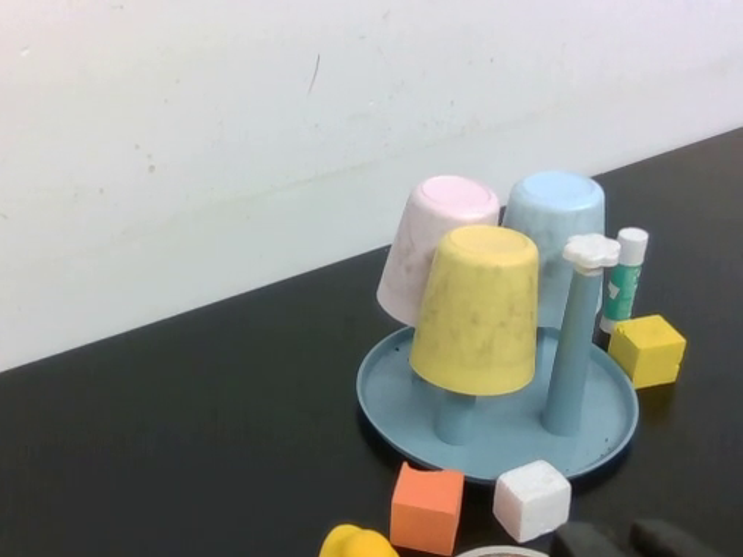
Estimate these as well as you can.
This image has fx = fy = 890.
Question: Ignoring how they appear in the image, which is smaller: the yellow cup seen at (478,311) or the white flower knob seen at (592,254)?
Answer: The white flower knob

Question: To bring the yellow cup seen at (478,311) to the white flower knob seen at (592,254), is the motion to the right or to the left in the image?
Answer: Right

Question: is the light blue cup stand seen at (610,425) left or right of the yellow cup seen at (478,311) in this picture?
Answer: Right

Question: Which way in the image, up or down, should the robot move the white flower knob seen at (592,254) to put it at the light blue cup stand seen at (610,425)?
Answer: Down

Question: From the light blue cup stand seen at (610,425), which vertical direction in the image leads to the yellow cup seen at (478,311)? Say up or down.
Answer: Up

